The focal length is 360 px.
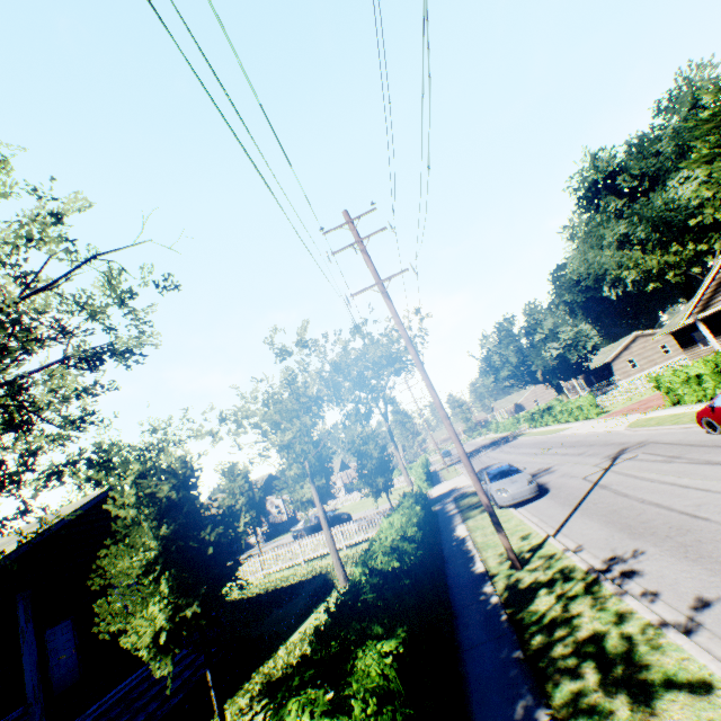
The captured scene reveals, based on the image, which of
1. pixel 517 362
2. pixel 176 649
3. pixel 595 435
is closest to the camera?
pixel 176 649

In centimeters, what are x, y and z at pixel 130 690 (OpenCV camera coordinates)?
(-681, 974, 1066)

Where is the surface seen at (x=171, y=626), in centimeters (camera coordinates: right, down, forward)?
(-385, 544, 736)

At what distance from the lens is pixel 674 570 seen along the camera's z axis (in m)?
6.71

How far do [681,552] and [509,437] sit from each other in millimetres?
49748

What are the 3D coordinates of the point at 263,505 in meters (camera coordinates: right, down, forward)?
(-7.02, 10.43, 25.98)

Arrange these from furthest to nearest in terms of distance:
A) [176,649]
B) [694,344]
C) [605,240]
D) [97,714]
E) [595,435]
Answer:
[605,240], [694,344], [595,435], [97,714], [176,649]

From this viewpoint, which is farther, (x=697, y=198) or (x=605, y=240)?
(x=605, y=240)

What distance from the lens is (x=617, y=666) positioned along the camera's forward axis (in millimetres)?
4988

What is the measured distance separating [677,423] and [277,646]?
64.9ft

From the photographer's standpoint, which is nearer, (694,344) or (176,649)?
(176,649)

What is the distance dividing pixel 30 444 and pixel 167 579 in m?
4.72

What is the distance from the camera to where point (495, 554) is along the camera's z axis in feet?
35.8

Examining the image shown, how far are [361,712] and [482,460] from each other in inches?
1549

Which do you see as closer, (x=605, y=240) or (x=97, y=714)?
(x=97, y=714)

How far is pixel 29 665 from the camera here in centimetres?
877

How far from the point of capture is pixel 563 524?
11266 millimetres

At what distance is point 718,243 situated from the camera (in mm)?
49531

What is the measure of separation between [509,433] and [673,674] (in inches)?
2501

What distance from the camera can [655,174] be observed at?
58.0 m

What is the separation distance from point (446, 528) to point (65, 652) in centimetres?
1598

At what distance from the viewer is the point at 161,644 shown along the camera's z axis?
24.8ft

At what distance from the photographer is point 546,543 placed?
10.1 m
